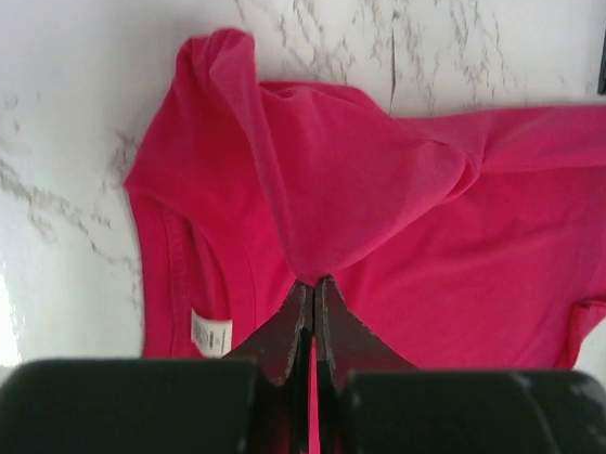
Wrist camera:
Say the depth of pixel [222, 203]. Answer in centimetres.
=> 26.3 cm from the camera.
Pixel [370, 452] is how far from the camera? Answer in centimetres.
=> Close to 3.0 cm.
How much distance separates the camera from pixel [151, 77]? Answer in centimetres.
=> I'd estimate 23.8 cm.
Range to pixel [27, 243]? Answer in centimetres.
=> Roughly 22.7 cm.
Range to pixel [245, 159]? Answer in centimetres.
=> Roughly 26.7 cm from the viewpoint.
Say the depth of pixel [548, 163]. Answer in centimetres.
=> Roughly 39.6 cm.
